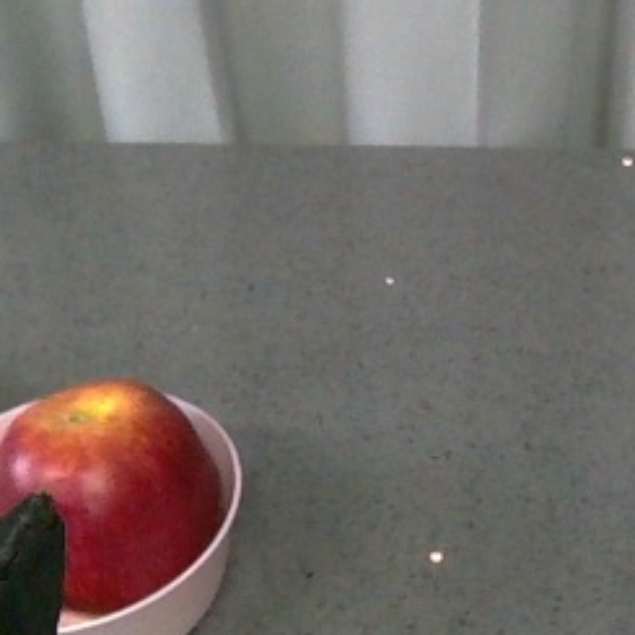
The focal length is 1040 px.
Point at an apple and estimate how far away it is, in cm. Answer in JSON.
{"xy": [125, 467], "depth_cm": 34.2}
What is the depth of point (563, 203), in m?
0.652
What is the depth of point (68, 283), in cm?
57.0
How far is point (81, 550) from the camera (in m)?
0.338
